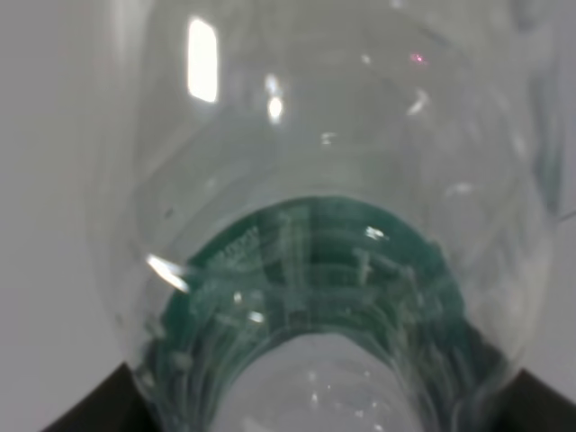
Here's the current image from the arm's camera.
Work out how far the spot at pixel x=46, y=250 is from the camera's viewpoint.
The depth is 309mm.
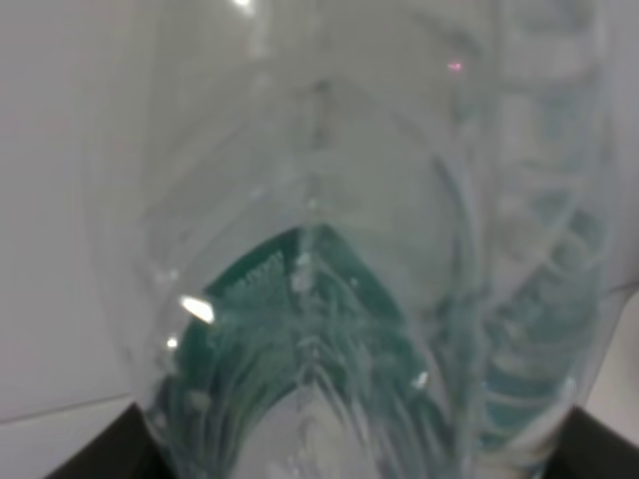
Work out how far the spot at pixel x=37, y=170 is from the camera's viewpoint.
The depth is 215mm.
